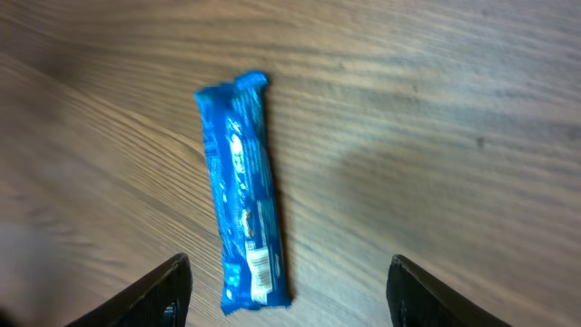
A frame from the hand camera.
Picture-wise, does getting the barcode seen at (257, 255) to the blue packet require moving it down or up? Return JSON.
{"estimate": "up"}
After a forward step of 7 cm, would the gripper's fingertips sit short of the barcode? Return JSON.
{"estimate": true}
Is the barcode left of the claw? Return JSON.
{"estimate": true}
